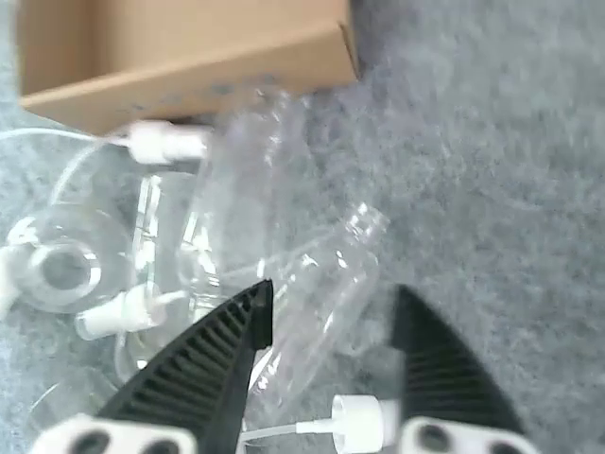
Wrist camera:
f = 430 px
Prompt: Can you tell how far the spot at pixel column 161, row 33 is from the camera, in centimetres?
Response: 24.9 centimetres.

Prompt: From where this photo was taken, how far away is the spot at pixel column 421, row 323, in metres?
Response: 0.114 metres.

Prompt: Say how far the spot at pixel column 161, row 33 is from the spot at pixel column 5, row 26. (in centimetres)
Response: 13.0 centimetres.

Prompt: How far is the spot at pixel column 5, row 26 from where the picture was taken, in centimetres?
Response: 28.8 centimetres.

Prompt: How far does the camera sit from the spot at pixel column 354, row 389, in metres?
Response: 0.203 metres.

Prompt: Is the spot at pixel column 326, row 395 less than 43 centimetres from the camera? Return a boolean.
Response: True

